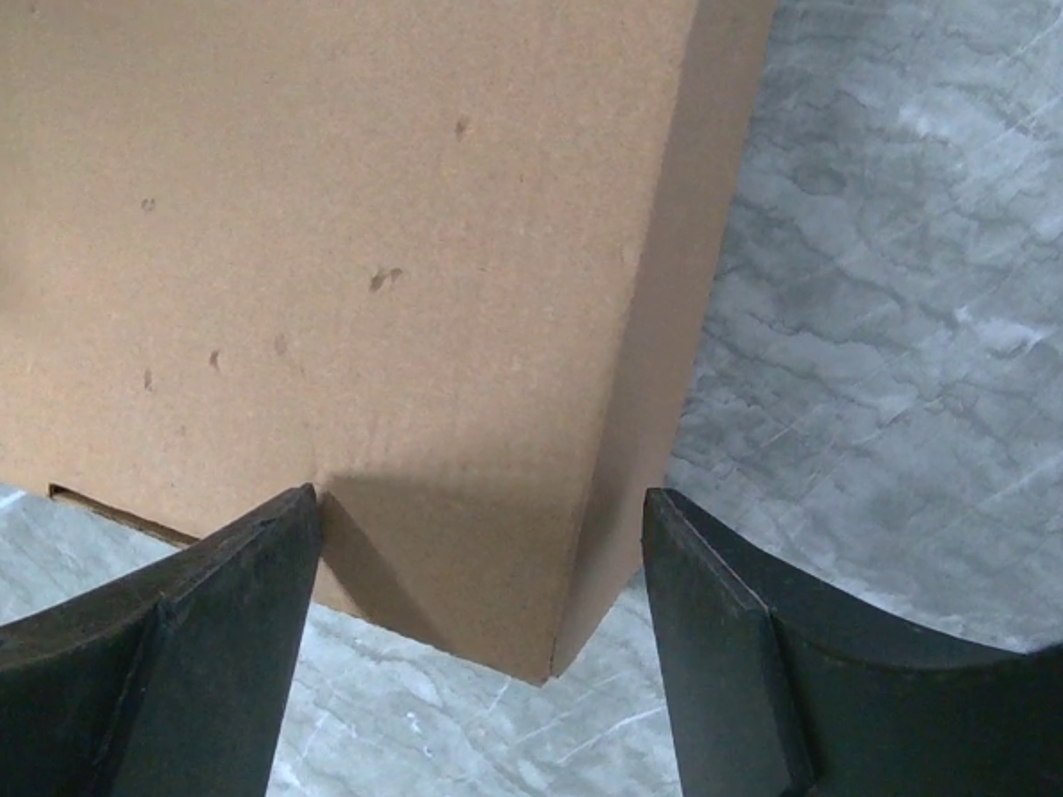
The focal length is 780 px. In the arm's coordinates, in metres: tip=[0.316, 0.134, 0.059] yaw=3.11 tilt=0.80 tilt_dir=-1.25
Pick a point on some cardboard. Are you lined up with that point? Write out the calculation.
Cardboard: at (309, 218)
Going straight down, the gripper lands at: (480, 504)
Error right in the picture ≈ -0.031 m
Error up in the picture ≈ 0.054 m
Picture right, in the arm's axes = (cos(yaw), sin(yaw)) = (cos(3.11), sin(3.11)) = (-1.000, 0.032)
Picture up, in the arm's axes = (-sin(yaw), cos(yaw)) = (-0.032, -1.000)
Move = error right × picture right + error up × picture up = -0.031 × (-1.000, 0.032) + 0.054 × (-0.032, -1.000) = (0.029, -0.055) m
Target = tip + move = (0.316, 0.134) + (0.029, -0.055) = (0.345, 0.079) m
Length of the move = √(0.029² + (-0.055)²) = 0.062 m
Lined up (within 0.02 m)? 0.062 ≥ 0.02, so no
